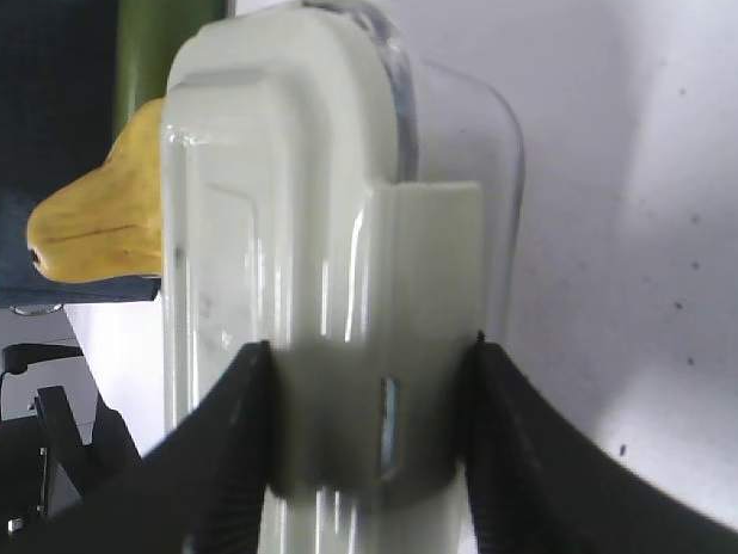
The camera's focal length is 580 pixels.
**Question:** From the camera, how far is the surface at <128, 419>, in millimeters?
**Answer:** Approximately 457 mm

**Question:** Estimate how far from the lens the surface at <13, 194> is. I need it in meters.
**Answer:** Approximately 0.289 m

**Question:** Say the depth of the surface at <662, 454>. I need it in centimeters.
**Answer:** Approximately 12.0 cm

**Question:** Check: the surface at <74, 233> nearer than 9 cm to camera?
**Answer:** No

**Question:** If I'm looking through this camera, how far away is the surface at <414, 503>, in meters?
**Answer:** Approximately 0.101 m

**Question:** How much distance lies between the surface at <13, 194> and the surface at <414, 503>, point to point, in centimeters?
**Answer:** Approximately 27.4 cm

